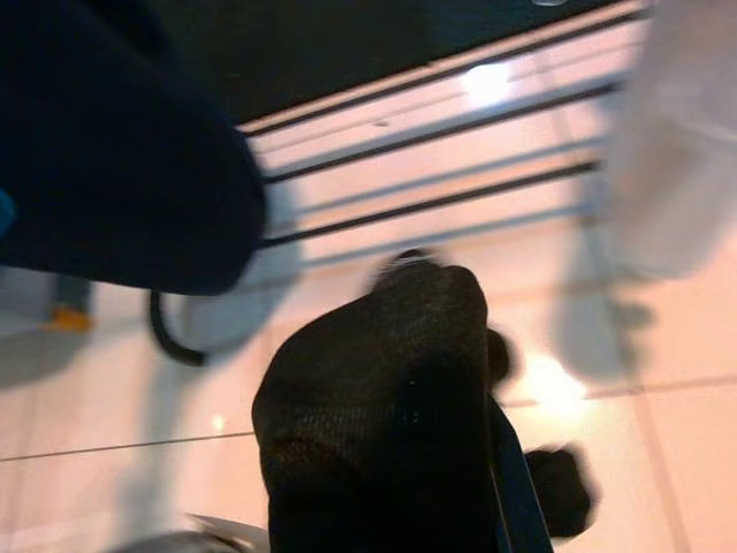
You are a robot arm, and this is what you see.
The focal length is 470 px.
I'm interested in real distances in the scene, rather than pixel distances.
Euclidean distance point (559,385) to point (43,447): 920 mm
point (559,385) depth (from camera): 585 mm
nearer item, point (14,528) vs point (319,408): point (319,408)
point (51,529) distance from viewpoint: 811 mm
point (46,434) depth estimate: 877 mm
